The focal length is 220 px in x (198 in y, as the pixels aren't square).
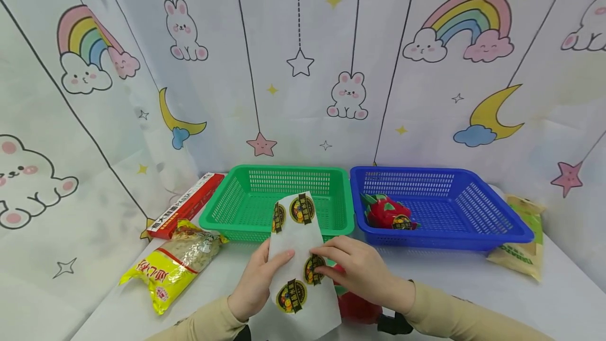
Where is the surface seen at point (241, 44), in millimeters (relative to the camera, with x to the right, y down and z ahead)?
(-149, -348, 555)

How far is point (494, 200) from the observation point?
539 mm

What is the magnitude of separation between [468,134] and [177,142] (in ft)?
2.836

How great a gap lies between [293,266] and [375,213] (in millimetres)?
284

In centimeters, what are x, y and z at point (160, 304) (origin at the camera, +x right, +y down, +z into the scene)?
(-26.4, 28.0, 41.9)

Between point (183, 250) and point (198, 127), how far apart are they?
0.430 metres

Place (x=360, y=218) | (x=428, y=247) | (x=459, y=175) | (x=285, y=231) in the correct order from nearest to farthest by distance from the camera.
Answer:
(x=285, y=231) → (x=360, y=218) → (x=428, y=247) → (x=459, y=175)

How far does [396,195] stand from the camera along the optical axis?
2.253 ft

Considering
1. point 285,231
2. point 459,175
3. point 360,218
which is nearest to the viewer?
point 285,231

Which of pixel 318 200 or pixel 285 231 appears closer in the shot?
pixel 285 231

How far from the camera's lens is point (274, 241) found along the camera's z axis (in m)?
0.340

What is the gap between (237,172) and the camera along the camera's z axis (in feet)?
2.168

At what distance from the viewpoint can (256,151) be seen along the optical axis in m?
0.756

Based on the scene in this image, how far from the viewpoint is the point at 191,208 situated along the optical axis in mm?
626

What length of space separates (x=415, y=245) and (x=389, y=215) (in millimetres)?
131

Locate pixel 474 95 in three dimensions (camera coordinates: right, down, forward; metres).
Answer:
(0.450, -0.216, 0.576)

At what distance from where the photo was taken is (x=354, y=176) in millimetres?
623

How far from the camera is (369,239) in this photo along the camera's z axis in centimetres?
55.1

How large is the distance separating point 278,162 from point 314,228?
452 mm

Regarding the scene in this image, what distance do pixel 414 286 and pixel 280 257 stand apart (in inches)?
7.54

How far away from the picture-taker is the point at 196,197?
66.3 cm

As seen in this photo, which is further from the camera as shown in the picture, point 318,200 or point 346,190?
point 318,200

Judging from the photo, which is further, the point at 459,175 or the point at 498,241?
the point at 459,175
